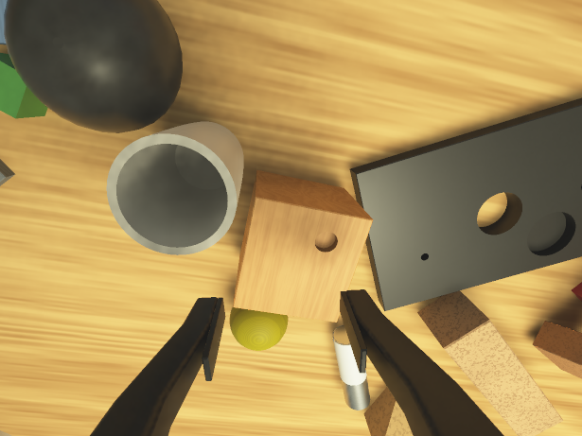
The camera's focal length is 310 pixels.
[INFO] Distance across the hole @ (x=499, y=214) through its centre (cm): 3.0
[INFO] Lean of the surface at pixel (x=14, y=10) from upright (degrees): 54
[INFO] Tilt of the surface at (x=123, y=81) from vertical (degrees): 54
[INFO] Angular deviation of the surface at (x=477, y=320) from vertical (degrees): 1
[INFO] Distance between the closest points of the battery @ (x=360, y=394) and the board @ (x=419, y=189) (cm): 2.5
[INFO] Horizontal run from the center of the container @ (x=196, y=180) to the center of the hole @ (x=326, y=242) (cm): 7.1
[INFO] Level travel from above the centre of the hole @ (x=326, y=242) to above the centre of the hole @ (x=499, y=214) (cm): 12.2
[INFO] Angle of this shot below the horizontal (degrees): 68
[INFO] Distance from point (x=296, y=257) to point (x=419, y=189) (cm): 9.4
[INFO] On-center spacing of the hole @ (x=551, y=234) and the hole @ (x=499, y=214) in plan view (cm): 4.3
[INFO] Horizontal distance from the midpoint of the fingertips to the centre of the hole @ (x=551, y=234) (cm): 18.6
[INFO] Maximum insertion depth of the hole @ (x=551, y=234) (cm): 0.7
